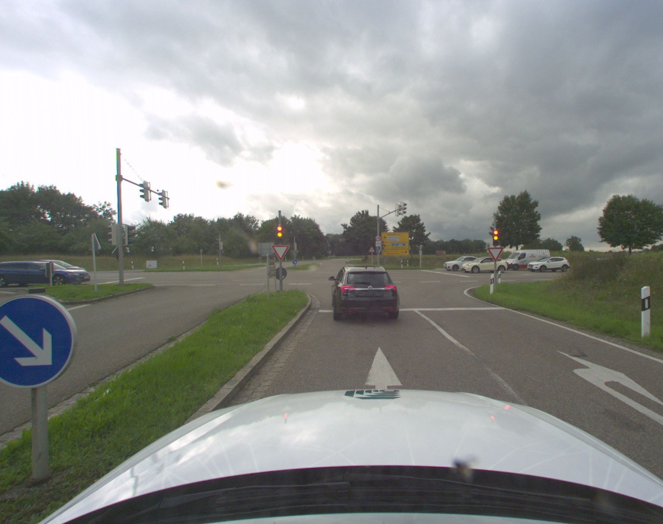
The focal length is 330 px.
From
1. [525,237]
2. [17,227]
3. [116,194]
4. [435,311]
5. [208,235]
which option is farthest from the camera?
[208,235]

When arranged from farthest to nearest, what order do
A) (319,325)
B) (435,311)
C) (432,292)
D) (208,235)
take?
1. (208,235)
2. (432,292)
3. (435,311)
4. (319,325)

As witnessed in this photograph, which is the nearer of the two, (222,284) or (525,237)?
(222,284)

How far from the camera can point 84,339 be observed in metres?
2.52

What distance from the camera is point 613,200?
49226 millimetres

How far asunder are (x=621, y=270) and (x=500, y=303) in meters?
4.78

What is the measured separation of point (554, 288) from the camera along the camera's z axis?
47.7 feet

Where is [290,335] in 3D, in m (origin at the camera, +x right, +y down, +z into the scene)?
(-0.82, 1.53, 7.14)

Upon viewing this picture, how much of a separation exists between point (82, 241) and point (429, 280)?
54.0 meters

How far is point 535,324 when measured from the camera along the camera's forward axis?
25.7 feet

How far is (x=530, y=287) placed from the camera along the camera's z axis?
16.8 meters

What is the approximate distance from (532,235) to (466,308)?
43825 mm

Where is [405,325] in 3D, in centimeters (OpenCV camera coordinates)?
(188, 156, 819)

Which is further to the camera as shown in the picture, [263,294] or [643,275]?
[263,294]

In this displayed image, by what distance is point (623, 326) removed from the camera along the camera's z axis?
6833mm

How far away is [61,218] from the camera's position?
63.5 meters

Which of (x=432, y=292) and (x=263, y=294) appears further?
(x=432, y=292)

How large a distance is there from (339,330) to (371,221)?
65.1 m

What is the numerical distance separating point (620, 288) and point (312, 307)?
1074 centimetres

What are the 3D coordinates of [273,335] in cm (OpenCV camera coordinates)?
(-110, 143, 674)

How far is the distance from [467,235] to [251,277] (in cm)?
1785

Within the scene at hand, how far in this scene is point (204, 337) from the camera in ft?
21.4

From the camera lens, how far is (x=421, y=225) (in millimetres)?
54904
